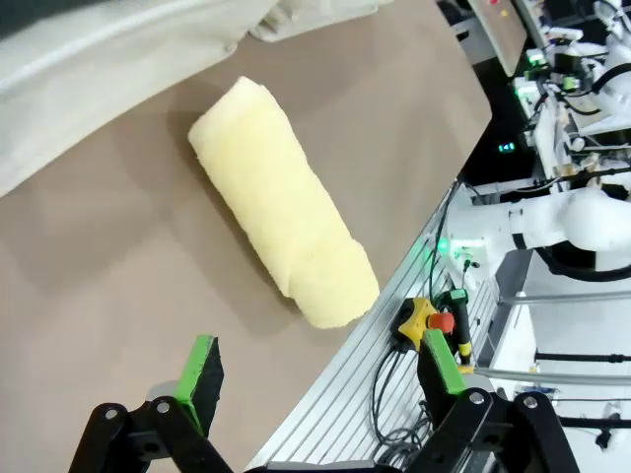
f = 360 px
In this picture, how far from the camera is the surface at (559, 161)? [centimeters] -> Approximately 176.2 centimeters
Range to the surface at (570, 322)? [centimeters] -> Approximately 197.7 centimeters
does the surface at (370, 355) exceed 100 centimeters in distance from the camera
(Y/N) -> N
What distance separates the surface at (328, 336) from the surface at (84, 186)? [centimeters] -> Approximately 27.5 centimeters
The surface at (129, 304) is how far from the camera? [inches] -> Approximately 9.7 inches
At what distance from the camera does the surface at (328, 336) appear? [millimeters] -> Approximately 369 millimeters
